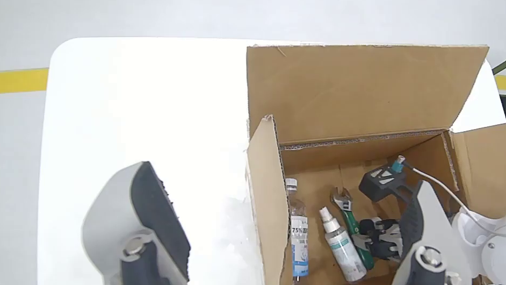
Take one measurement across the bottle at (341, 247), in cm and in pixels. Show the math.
Real size ≈ 13.5 cm
Edges: (322, 208), (358, 280)
Size in the image = √((358 − 322)² + (280 − 208)²) = 80 px
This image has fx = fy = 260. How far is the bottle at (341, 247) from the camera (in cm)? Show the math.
Depth = focal length × real size ÷ size in the image = 260 × 13.5 ÷ 80 = 43.9 cm
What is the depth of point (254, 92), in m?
0.265
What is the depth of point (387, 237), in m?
0.382
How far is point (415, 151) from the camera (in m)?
0.446
